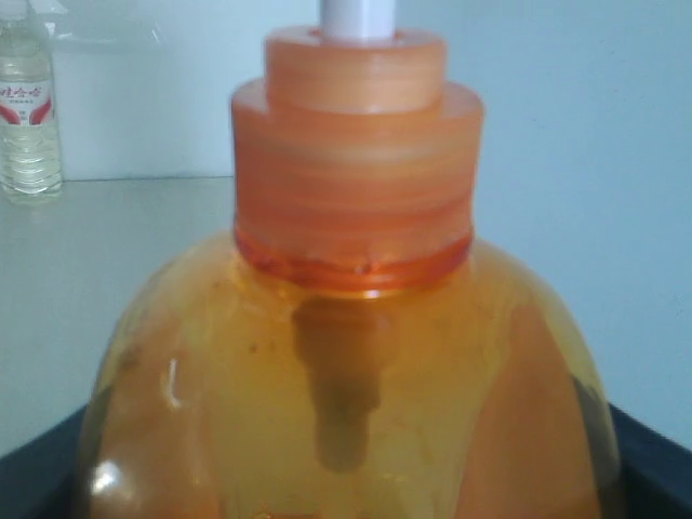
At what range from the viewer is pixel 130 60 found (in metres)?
0.643

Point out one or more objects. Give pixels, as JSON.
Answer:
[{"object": "clear plastic bottle", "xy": [27, 103]}]

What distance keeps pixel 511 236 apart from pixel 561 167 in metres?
0.087

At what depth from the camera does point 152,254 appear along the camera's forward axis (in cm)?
60.7

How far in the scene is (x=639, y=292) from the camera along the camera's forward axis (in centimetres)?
41.4

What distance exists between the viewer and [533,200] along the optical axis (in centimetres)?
50.8

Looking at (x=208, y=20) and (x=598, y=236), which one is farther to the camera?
(x=208, y=20)

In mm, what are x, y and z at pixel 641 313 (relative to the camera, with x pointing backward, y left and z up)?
(-413, -228, -59)

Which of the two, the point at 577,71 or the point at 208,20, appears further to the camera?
the point at 208,20

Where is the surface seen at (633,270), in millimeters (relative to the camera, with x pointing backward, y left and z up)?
(-418, -224, -27)

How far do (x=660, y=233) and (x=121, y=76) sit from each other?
594 mm

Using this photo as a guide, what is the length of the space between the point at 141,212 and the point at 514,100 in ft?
1.507

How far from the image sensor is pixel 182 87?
0.684 meters

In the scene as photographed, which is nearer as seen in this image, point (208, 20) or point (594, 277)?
point (594, 277)

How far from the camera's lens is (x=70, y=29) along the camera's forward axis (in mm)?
605

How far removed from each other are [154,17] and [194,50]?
5.7 centimetres

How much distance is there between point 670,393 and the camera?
397 millimetres

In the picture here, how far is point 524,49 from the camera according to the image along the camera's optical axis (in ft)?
1.669
